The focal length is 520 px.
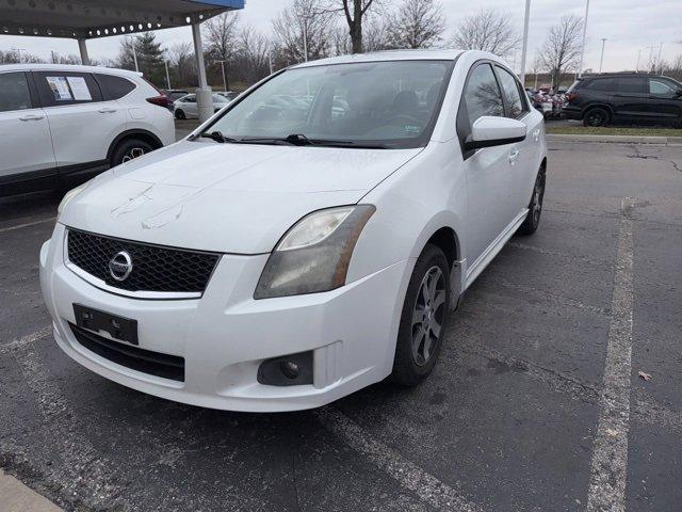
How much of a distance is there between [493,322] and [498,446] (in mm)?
1287

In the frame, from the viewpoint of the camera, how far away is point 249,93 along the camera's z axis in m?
3.80

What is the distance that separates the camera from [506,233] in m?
4.03

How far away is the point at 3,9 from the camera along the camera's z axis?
12.0 metres

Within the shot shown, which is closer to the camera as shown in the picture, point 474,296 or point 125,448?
point 125,448

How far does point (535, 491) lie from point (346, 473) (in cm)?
72

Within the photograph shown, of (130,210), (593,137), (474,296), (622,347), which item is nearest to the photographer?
(130,210)

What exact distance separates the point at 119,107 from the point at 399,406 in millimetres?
6172

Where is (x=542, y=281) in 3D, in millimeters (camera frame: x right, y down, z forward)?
(1597, 198, 4137)

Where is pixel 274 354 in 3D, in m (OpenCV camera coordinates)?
(-0.24, 0.36, 1.90)

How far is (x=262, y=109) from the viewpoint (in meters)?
3.49

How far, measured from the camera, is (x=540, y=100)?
840 inches

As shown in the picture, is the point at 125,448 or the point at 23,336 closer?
the point at 125,448

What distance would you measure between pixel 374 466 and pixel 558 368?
1.30 m

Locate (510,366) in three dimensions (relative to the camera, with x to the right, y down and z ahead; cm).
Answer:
(94, 61, 289)

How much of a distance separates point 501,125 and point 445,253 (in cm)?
80

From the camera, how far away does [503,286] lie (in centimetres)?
404

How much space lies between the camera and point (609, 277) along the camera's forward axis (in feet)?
13.7

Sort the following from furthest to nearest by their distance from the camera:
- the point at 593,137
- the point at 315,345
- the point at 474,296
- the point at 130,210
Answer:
the point at 593,137
the point at 474,296
the point at 130,210
the point at 315,345

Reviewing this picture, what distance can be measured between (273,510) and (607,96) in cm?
1656

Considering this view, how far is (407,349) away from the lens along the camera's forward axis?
2.37 meters

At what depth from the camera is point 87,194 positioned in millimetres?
2574

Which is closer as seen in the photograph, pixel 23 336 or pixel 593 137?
pixel 23 336
